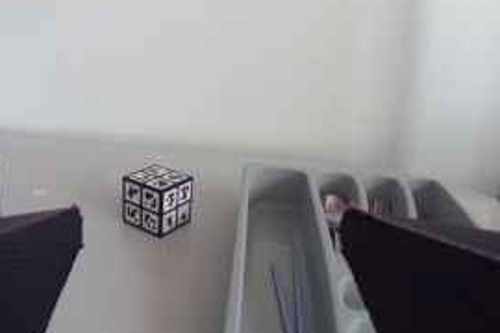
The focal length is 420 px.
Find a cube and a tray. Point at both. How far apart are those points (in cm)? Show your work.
Cube: pixel (158, 198), depth ≈ 45.8 cm
Tray: pixel (254, 298), depth ≈ 36.4 cm
Difference in the image plane ≈ 12.6 cm
Depth difference = 45.8 - 36.4 = 9.4 cm
Total distance = √(difference in the image plane² + depth difference²) = √(12.6² + 9.4²) = 15.7 cm
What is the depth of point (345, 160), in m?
0.84
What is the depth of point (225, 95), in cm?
81.0
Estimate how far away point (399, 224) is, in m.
0.08
